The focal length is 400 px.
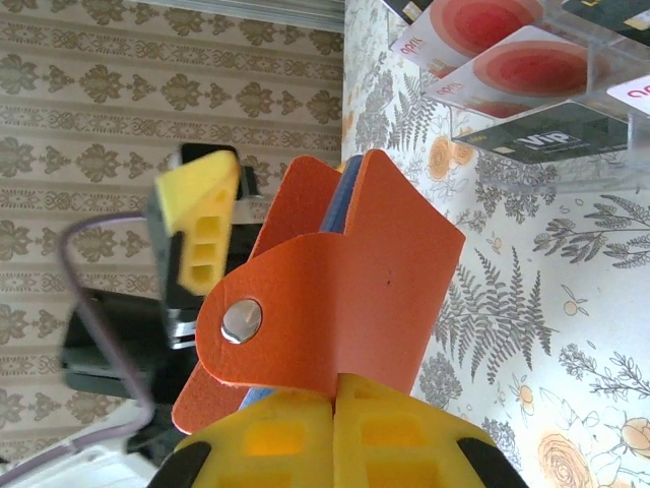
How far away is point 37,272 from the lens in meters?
0.67

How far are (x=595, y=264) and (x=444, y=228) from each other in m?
0.12

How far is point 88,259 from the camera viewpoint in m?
0.69

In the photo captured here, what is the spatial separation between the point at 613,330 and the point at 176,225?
20.9cm

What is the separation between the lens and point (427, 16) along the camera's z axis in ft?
0.61

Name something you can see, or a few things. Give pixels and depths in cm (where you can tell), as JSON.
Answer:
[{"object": "clear plastic tray", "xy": [528, 168]}, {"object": "round metal snap", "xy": [241, 318], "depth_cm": 8.1}, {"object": "card holder", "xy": [345, 295]}]

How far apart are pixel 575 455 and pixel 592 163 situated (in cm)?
15.6

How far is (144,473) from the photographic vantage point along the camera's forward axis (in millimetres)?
301

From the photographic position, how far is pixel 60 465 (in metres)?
0.31

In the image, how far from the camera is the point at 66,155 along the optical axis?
2.248 ft

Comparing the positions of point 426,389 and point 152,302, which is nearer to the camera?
point 152,302

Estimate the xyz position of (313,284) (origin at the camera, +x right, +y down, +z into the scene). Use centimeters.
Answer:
(-0.3, 0.9, 8.5)

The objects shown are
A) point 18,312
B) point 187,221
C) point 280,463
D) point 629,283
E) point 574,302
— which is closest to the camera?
point 280,463

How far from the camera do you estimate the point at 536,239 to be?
242 millimetres

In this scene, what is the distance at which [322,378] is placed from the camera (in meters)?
0.08

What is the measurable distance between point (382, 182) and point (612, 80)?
10.5cm

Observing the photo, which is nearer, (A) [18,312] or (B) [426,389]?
(B) [426,389]

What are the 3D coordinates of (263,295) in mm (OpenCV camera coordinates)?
(-13, 11, 83)
